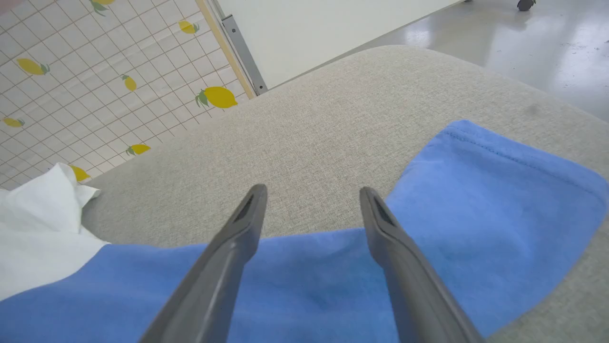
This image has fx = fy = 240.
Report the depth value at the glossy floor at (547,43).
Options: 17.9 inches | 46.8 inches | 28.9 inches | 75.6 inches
28.9 inches
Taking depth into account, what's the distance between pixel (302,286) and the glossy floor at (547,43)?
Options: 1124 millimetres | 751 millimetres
1124 millimetres
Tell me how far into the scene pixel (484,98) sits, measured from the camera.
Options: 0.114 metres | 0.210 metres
0.210 metres
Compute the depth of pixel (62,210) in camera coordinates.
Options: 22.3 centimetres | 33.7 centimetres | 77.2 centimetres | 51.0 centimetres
22.3 centimetres
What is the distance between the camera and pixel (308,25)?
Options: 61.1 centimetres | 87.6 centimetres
87.6 centimetres
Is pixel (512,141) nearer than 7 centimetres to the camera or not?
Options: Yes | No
No
